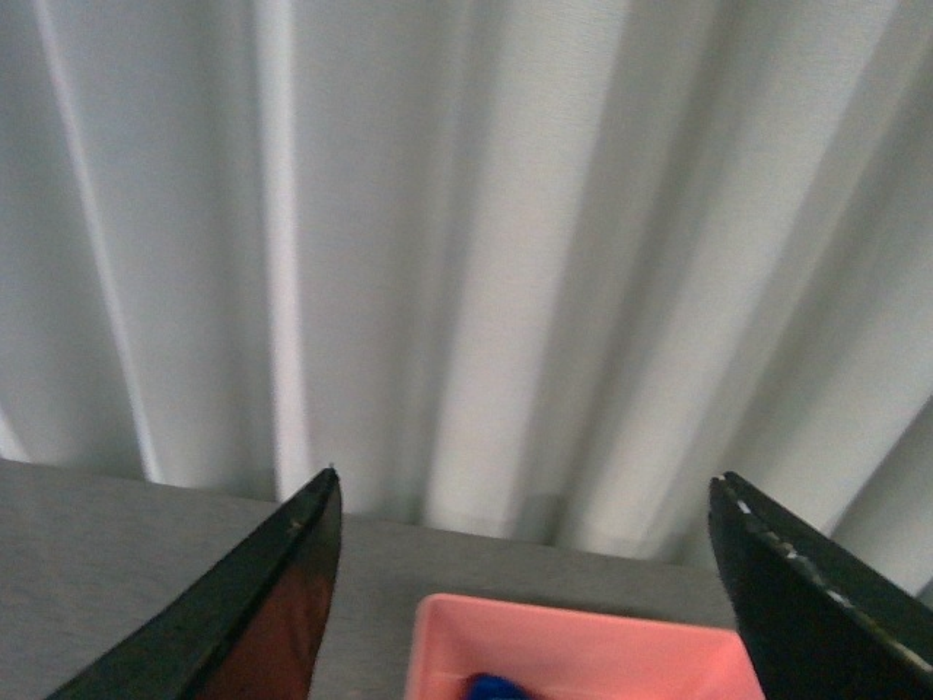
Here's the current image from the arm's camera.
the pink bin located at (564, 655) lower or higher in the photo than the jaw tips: lower
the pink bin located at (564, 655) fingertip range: 426 millimetres
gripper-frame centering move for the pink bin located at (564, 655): 70 millimetres to the right; 367 millimetres down
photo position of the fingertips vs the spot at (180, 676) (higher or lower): higher
